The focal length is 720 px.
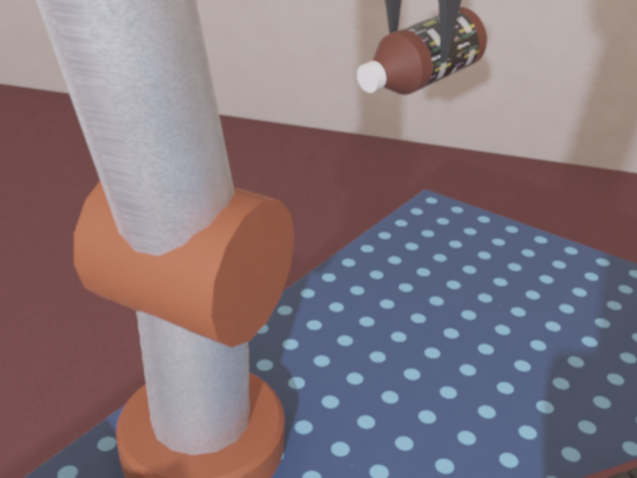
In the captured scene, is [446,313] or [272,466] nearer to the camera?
[272,466]

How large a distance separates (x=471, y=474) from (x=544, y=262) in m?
0.343

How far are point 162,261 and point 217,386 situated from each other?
4.75 inches

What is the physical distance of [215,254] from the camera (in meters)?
0.431

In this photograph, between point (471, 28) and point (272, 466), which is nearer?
point (272, 466)

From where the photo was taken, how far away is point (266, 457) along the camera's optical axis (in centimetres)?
55.1

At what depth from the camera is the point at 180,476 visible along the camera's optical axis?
529 mm

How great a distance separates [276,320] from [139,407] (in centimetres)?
19.4

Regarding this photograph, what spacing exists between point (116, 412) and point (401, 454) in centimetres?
24.7

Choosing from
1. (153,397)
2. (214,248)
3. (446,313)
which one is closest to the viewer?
(214,248)

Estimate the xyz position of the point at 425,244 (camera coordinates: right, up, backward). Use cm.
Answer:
(12.9, -0.7, -87.4)

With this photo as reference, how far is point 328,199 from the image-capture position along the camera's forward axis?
2737 mm

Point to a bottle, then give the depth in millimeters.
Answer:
(420,55), 762 millimeters

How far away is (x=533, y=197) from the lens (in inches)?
110.18

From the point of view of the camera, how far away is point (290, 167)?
9.693ft

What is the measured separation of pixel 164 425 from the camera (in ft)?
1.773

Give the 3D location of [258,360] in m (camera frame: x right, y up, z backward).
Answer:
(-0.057, -0.116, -0.689)

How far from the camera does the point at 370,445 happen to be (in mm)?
604
